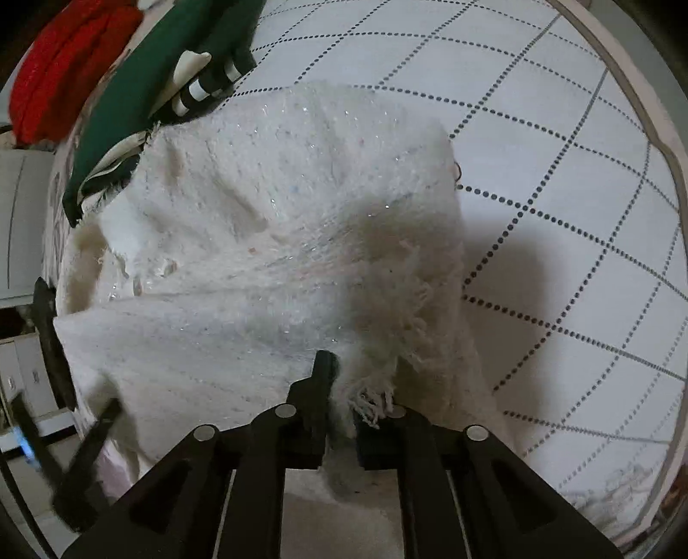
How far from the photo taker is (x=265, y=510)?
38mm
